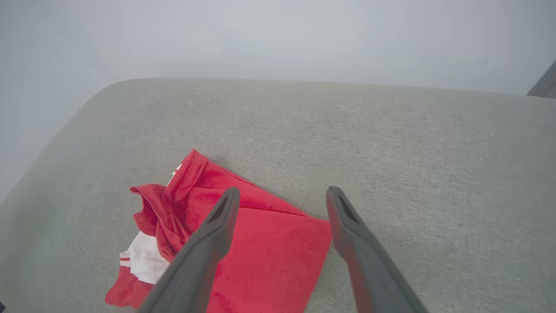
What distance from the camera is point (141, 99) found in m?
0.472

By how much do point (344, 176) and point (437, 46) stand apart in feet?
1.099

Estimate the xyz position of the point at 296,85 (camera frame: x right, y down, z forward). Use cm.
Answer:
(3.3, -12.1, 37.0)

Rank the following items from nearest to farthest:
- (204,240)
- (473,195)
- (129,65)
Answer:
(204,240), (473,195), (129,65)

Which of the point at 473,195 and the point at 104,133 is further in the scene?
the point at 104,133

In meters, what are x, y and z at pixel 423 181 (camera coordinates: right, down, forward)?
(0.156, 0.027, 0.226)

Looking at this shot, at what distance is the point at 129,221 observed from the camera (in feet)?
0.968

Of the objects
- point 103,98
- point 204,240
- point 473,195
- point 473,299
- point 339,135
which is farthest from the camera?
point 103,98

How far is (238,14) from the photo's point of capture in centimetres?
44.1

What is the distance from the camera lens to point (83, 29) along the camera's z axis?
0.625 m

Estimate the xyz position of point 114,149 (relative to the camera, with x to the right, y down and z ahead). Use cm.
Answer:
(-30.5, -1.1, 39.4)

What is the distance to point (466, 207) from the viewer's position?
8.03 inches

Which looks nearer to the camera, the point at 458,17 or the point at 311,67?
the point at 458,17

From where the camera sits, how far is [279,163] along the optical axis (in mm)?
276

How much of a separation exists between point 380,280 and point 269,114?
11.63 inches

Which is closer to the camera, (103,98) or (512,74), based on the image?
(512,74)

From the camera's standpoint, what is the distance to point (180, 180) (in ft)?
0.746

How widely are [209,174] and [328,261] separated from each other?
6.28 inches

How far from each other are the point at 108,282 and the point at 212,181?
0.192 metres

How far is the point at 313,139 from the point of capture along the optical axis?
28.6 centimetres

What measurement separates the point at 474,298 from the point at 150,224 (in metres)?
0.291

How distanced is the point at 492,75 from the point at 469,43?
9.1cm

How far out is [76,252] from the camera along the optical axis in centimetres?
30.1
